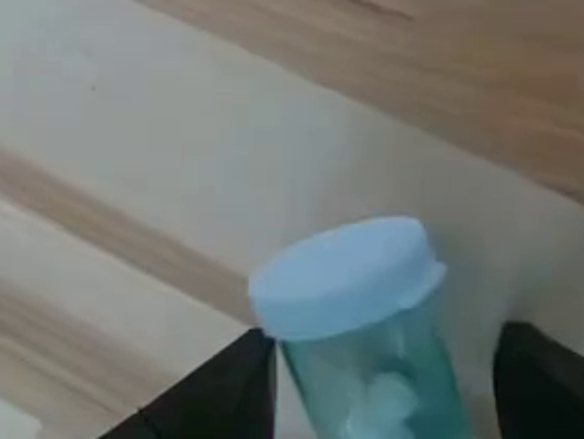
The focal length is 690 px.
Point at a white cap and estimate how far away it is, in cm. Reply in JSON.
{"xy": [361, 271], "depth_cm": 9.9}
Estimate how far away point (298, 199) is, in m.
0.112
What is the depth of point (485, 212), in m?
0.105
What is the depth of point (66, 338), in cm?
13.5
